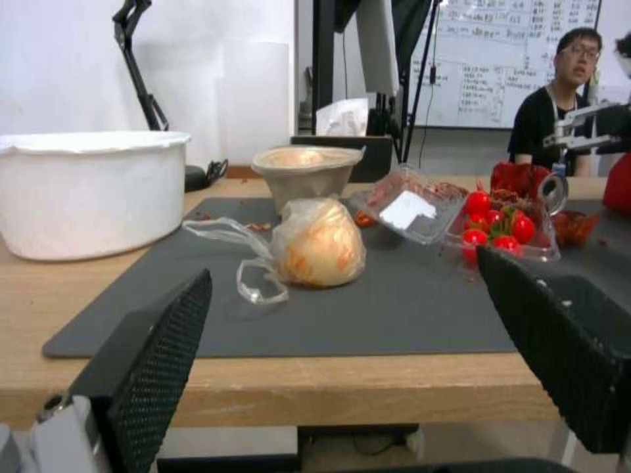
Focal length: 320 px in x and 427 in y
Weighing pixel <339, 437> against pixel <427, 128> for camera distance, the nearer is pixel <339, 437>.
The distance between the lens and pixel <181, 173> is 15.9 inches.
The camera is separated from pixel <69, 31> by 28.5 inches.
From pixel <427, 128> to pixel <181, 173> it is 97.8 inches.
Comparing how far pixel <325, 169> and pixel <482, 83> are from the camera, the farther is pixel <482, 83>.
